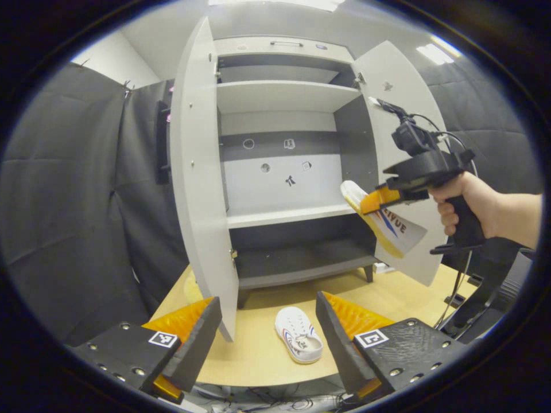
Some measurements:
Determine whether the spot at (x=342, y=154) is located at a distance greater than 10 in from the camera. yes
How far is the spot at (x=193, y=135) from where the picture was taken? It's about 22.4 cm away.
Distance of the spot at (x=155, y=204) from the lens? 75.6 cm, roughly.
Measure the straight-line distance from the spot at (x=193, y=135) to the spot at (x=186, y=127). roughly 3.3 cm
